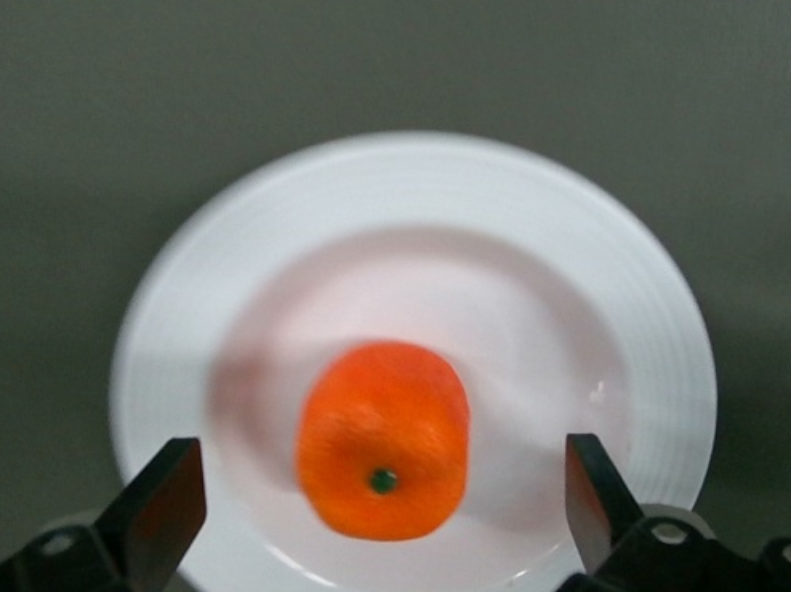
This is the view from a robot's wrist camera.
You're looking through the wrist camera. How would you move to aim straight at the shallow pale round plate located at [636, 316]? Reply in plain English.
The in-plane displacement between the gripper axis and the shallow pale round plate located at [636, 316] amounts to 0.090 meters to the right and 0.028 meters up.
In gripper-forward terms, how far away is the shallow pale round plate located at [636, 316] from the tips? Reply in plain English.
The remaining forward travel before the fingers are even with the shallow pale round plate located at [636, 316] is 0.074 meters.
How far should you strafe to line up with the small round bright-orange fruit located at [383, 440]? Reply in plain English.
Seen from the wrist camera, the small round bright-orange fruit located at [383, 440] is offset from the fingertips by 0.003 meters to the left.
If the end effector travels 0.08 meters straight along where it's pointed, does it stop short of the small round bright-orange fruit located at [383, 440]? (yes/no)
no
